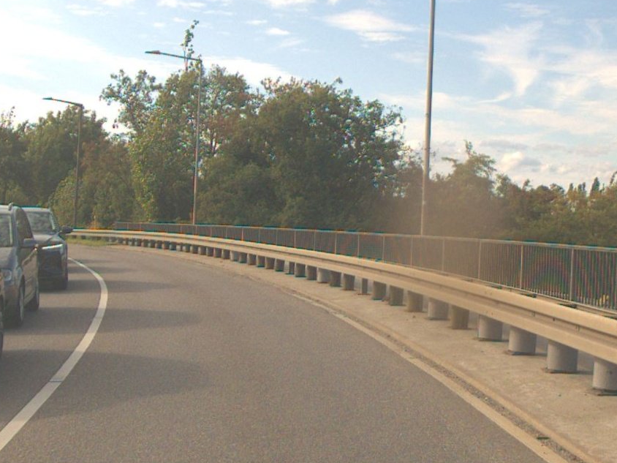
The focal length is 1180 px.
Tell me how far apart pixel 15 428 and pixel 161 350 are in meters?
4.82

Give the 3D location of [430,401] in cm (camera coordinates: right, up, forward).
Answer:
(101, -134, 979)

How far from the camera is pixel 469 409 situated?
9.20m

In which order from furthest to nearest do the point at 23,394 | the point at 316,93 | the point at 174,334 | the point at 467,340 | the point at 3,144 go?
the point at 3,144
the point at 316,93
the point at 174,334
the point at 467,340
the point at 23,394

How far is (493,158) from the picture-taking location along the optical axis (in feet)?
240

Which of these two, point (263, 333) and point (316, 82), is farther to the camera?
point (316, 82)

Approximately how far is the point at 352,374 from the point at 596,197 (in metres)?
53.3

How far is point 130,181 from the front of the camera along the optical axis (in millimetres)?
71126

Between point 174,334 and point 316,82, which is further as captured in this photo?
point 316,82

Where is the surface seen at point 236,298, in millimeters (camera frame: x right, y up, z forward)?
(-1323, -1165, 21800)

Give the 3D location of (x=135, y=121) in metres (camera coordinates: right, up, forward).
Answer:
(-9.99, 6.05, 68.07)

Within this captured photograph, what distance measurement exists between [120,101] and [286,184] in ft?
48.9

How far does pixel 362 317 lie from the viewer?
17296mm

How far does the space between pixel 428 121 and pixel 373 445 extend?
21133 mm

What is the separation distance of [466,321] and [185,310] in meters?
5.70

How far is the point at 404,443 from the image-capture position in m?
8.08

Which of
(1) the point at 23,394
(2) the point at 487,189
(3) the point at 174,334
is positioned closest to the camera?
(1) the point at 23,394

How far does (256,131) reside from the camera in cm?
5693

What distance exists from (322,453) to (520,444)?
1.38 metres

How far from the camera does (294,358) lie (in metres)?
12.6

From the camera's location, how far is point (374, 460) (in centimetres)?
743

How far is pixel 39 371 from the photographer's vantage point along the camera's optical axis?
1152 cm

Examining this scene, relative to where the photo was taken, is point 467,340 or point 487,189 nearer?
point 467,340
